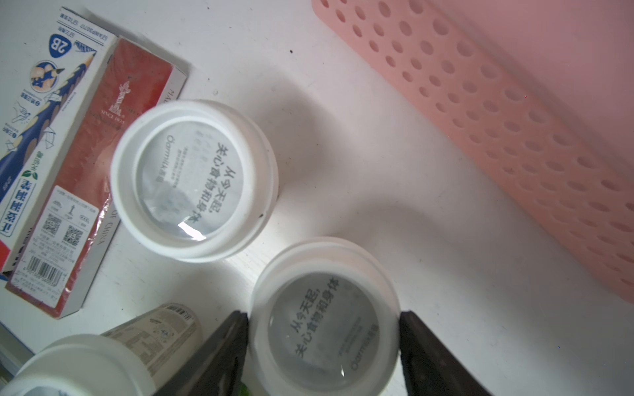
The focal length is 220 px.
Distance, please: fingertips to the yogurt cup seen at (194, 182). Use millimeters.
~82mm.

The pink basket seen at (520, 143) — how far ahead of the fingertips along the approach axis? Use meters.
~0.056m.

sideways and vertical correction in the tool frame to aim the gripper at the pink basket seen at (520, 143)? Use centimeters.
Right by 10.7cm; up by 5.9cm.

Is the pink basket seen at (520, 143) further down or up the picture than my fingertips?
Up.

